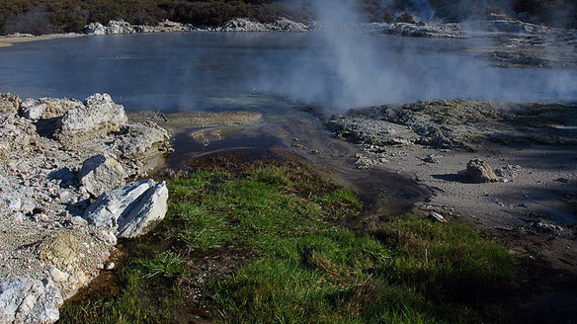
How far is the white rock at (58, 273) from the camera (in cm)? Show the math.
Edge pixels: (48, 269), (67, 280)
Real size ~ 21.4 cm
Apparent size = sqrt((67 - 48)**2 + (280 - 269)**2) = 22 px
Focal length ~ 420 px
Distance = focal length * real size / apparent size = 420 * 21.4 / 22 = 408.5 cm
